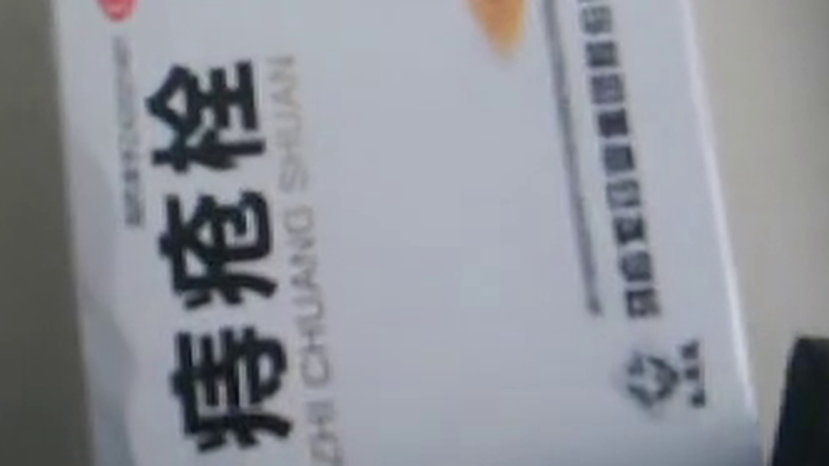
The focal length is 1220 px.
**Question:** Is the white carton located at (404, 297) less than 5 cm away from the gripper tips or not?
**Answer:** Yes

